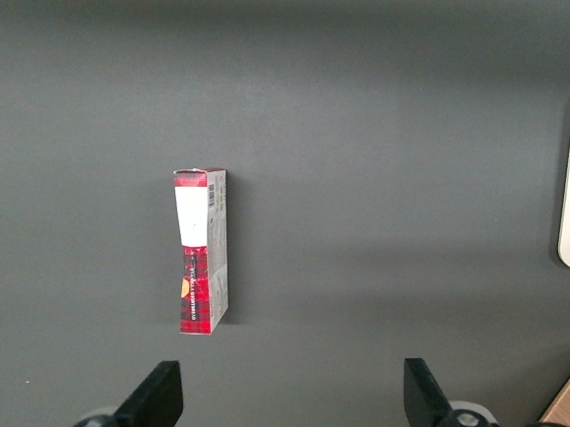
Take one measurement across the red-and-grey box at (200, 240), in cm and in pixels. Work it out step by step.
Real size ≈ 20.1 cm
Edges: (200, 169), (202, 333)
Apparent size = √((202 − 200)² + (333 − 169)²) = 164 px
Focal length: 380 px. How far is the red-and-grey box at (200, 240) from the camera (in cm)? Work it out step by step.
Distance = focal length × real size / apparent size = 380 × 20.1 / 164 = 46.6 cm
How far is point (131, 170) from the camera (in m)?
0.523
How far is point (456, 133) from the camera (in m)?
0.519
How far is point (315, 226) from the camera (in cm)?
54.3
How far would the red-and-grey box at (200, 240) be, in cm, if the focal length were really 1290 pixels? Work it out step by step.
Distance = focal length × real size / apparent size = 1290 × 20.1 / 164 = 158.1 cm
